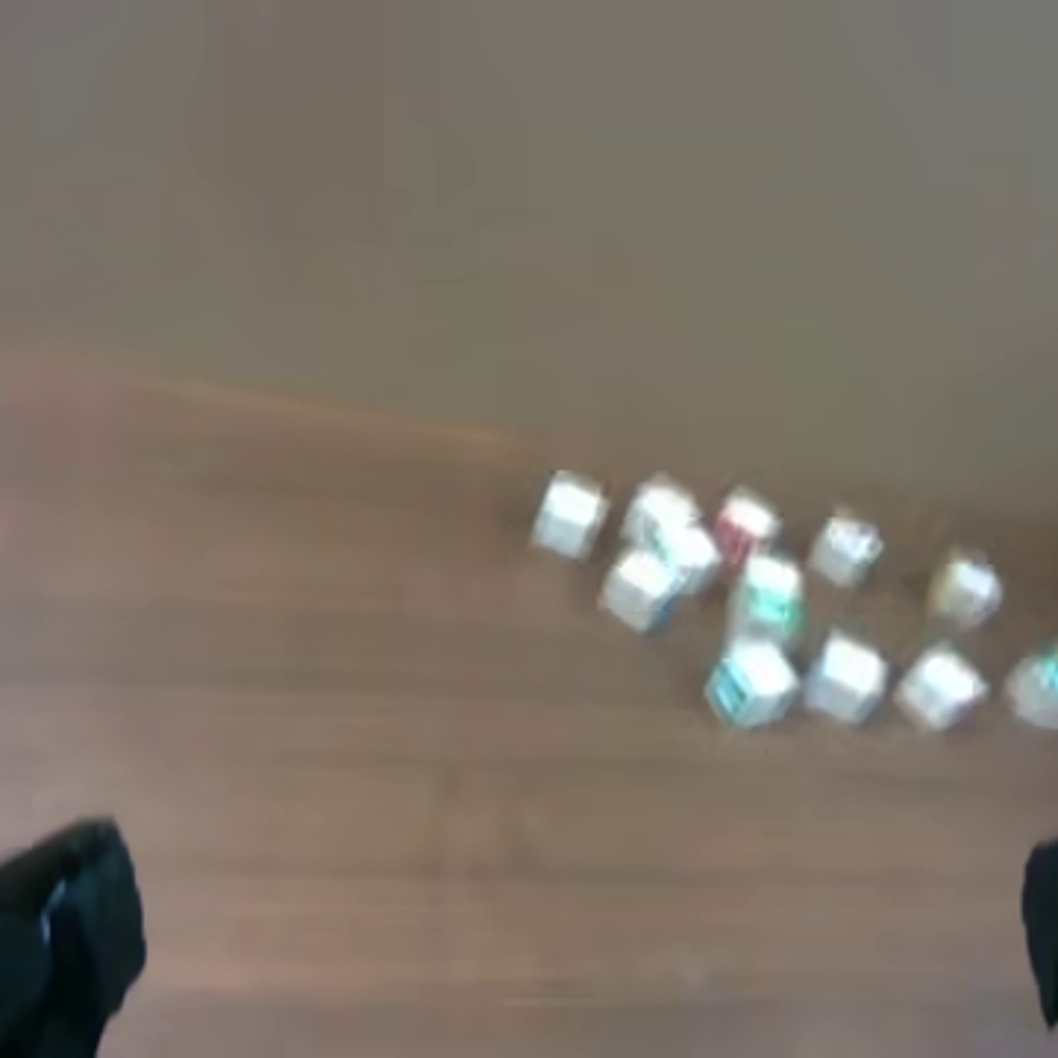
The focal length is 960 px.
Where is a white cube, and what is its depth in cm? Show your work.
Pixel: (847, 677)
Edge pixels: (830, 715), (866, 644)
Apparent size = √((866 - 830)² + (715 - 644)²) = 80 px
Actual size ≈ 4.5 cm
Distance from the camera = focal length × actual size / apparent size = 960 × 4.5 / 80 = 54.0 cm
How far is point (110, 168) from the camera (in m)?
0.52
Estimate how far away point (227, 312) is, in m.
0.58
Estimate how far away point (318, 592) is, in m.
0.49
